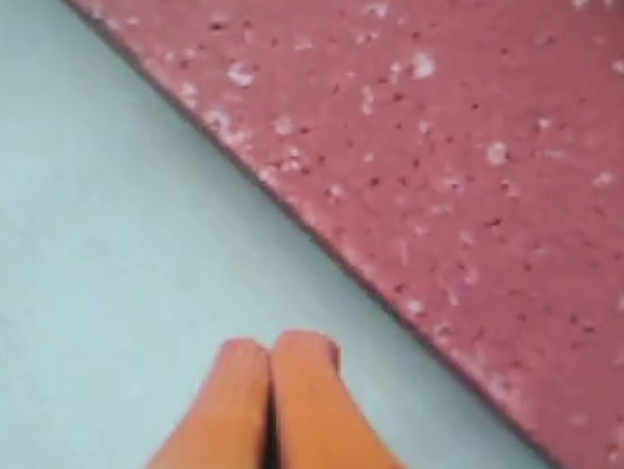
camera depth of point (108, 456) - 0.179 m
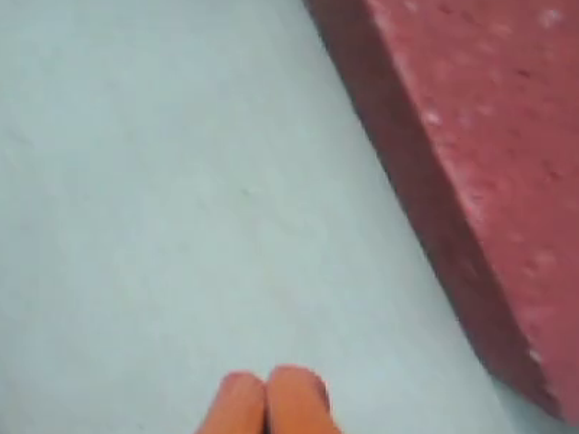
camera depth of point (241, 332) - 0.184 m
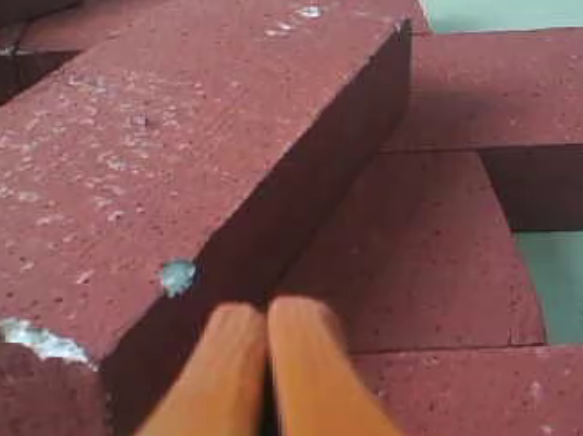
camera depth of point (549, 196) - 0.417 m
